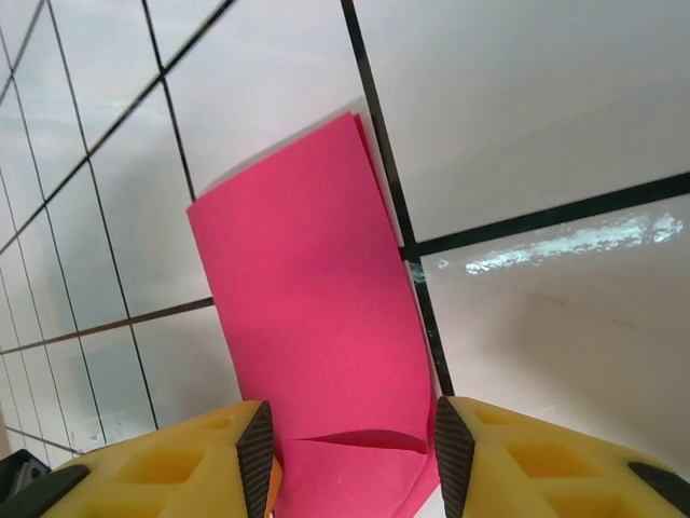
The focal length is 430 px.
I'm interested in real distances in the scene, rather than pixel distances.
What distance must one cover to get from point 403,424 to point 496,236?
0.207 feet

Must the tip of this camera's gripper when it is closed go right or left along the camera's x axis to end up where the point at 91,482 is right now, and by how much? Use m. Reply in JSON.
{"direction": "left", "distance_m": 0.038}

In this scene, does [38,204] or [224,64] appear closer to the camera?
[224,64]

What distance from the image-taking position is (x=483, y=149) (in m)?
0.10

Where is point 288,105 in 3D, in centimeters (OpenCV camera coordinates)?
(-1.8, -5.1, 13.7)

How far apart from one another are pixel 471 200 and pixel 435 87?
0.096 ft

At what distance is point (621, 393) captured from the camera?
8.9 centimetres

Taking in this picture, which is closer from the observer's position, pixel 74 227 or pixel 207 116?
pixel 207 116

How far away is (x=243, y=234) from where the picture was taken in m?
0.16

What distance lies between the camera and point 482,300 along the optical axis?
0.11 metres

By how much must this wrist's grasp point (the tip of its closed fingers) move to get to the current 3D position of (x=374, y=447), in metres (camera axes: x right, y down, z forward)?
(0.008, 0.024, 0.043)

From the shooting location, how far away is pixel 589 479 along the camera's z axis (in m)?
0.06

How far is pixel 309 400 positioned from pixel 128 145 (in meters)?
0.16

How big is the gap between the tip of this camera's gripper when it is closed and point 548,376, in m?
0.05

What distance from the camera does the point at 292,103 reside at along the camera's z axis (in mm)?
135

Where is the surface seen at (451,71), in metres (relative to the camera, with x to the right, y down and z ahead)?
(0.025, -0.046, 0.101)

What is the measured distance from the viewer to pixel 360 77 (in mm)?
118

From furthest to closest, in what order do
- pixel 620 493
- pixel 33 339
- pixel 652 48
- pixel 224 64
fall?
pixel 33 339 > pixel 224 64 > pixel 652 48 > pixel 620 493

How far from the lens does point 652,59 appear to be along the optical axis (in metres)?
0.08

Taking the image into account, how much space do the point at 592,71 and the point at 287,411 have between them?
14.3cm

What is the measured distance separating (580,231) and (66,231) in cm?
31.8

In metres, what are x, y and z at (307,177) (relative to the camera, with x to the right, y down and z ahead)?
(-0.012, -0.027, 0.136)

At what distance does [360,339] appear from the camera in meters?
0.13

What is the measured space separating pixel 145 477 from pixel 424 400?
3.04 inches

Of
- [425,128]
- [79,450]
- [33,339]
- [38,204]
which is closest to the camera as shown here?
[425,128]

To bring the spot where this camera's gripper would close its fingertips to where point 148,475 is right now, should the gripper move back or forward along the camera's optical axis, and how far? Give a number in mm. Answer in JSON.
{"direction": "back", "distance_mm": 26}
